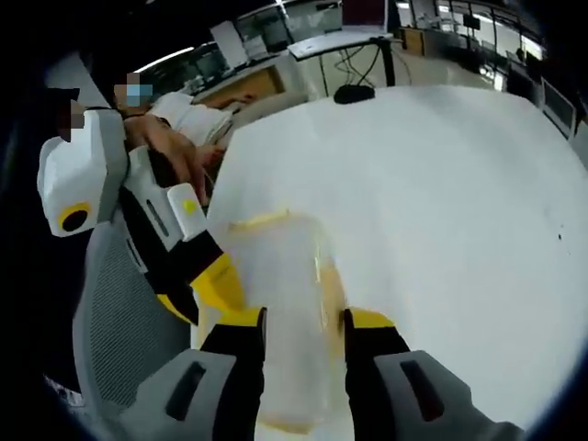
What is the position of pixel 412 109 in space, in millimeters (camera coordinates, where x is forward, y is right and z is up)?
(303, 229, 234)

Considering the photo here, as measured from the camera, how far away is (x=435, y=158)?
0.23m

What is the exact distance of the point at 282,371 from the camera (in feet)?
0.51

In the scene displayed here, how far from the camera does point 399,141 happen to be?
26.5cm

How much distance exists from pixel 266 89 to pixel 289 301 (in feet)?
5.82

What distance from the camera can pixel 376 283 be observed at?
17.7 cm

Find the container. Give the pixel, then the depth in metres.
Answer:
(280, 266), 0.220 metres

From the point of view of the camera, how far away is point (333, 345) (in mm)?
157

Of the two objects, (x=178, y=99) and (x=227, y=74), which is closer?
(x=178, y=99)

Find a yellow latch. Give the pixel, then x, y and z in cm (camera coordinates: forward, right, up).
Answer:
(328,285), at (19.2, 2.7, -6.4)

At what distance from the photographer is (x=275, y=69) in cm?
134.6

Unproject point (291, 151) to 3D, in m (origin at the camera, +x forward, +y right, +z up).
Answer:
(0.330, -0.018, 0.129)

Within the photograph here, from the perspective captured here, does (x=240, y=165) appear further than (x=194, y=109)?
No

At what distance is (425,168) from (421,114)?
167mm

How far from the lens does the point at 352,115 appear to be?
1.119ft

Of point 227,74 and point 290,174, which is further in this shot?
point 227,74

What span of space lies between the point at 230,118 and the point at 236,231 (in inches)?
28.36

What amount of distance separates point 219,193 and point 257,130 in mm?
195

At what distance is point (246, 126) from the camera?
0.47 meters
